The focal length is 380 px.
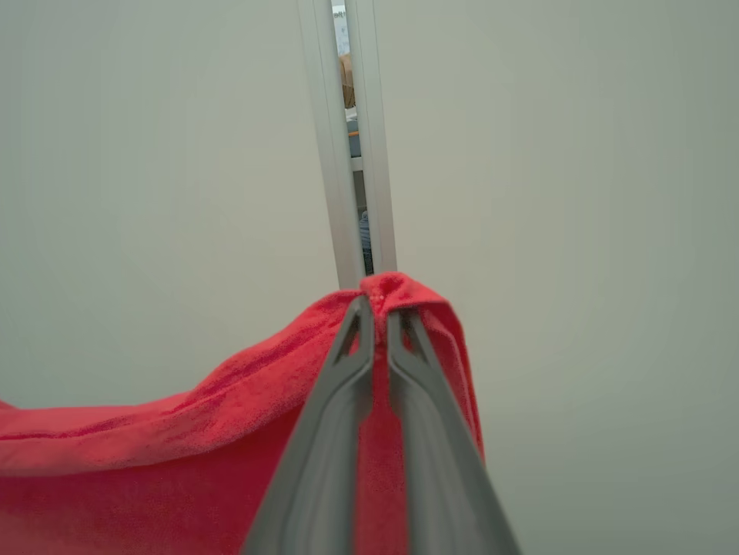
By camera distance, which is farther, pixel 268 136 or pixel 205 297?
pixel 205 297

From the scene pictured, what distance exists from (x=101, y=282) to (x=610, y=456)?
2.613ft

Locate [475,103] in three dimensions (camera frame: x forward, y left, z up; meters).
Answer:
(0.462, -0.130, 0.212)

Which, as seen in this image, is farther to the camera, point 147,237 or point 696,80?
point 147,237

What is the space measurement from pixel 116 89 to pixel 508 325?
24.80 inches

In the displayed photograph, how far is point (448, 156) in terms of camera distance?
0.48 metres

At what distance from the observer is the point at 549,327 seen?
506mm

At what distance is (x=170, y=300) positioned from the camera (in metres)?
0.57

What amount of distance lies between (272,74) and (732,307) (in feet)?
2.17

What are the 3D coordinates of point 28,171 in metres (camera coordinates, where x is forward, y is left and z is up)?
(0.551, 0.513, 0.160)

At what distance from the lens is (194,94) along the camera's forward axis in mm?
505

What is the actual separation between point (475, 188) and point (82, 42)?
1.886 ft

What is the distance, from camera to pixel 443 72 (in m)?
0.46

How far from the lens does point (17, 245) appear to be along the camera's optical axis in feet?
1.90

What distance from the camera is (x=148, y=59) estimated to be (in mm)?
502

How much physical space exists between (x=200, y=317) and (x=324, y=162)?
0.29m

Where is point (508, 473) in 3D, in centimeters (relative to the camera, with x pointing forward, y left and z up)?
(56.5, -20.7, -29.2)

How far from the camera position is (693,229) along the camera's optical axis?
459 mm

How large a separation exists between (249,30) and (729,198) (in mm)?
631

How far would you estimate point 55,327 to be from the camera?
603 mm
